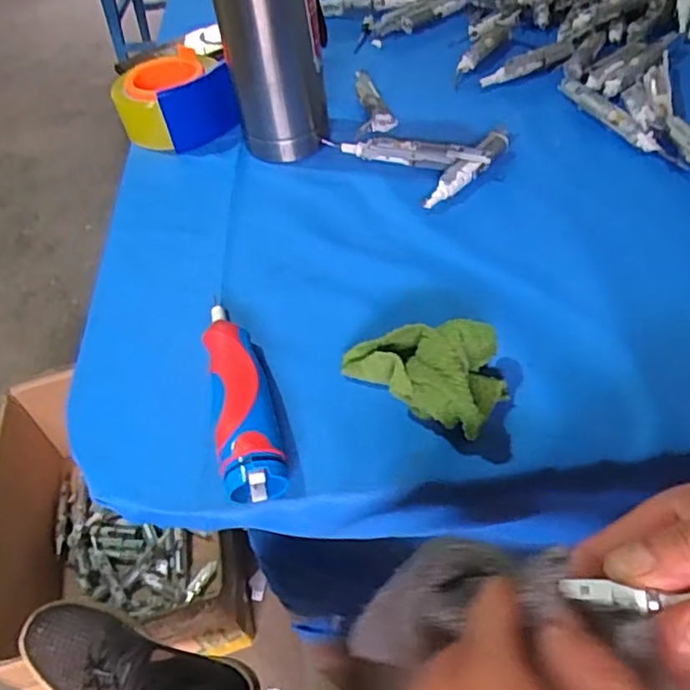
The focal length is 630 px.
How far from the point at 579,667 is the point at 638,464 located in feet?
0.560

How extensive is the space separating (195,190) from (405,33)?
329mm

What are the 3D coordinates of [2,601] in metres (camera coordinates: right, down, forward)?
(-0.421, 0.316, 0.774)

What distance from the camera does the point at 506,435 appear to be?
36.1cm

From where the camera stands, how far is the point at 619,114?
533 millimetres

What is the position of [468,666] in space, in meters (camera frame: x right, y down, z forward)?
(0.039, 0.101, 0.198)

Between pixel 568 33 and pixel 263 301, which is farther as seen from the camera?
pixel 568 33

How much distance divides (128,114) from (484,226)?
342 mm

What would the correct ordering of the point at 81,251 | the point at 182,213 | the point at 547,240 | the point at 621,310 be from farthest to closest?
the point at 81,251
the point at 182,213
the point at 547,240
the point at 621,310

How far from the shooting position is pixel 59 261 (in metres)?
1.490

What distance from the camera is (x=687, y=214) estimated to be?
47.2cm

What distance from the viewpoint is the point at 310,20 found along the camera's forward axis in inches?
19.56

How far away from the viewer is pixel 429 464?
352mm

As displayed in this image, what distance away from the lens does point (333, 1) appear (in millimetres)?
753

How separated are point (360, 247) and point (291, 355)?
106 mm

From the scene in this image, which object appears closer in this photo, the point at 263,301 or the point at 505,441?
the point at 505,441

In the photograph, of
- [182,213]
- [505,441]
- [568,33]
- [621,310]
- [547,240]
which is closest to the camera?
[505,441]

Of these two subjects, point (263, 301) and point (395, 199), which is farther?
point (395, 199)

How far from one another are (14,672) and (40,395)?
409 millimetres

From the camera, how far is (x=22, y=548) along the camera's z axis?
85.4 cm

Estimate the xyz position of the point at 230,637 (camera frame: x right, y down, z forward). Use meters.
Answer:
(-0.153, 0.392, 0.842)

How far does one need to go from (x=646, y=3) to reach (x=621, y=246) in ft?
1.141

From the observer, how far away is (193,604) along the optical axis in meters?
0.751
